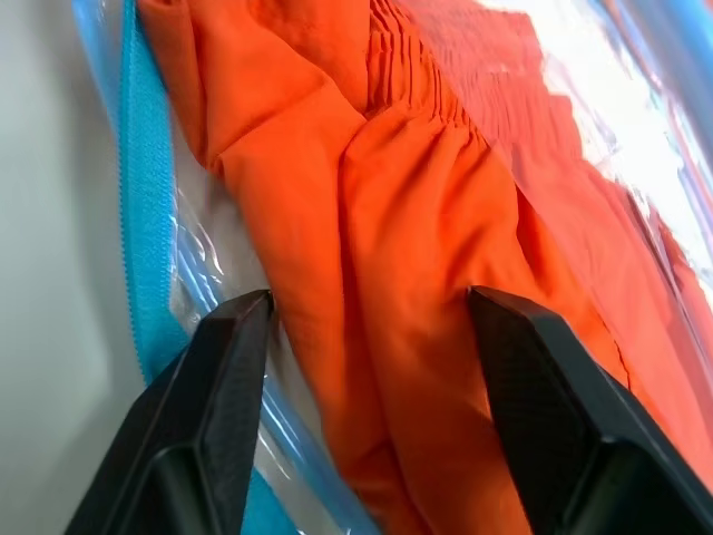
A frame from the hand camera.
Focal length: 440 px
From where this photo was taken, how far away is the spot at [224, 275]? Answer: Approximately 9.9 centimetres.
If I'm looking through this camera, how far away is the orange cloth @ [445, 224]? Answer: Approximately 11.5 centimetres.
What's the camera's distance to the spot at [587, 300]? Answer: Approximately 13.3 centimetres.
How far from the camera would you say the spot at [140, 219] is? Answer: Approximately 8.9 centimetres.
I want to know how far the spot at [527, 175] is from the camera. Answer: Approximately 14.6 centimetres.
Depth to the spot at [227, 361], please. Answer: Approximately 6.9 centimetres.
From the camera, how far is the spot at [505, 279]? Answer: Approximately 11.3 centimetres.
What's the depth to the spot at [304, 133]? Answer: Approximately 10.6 centimetres.
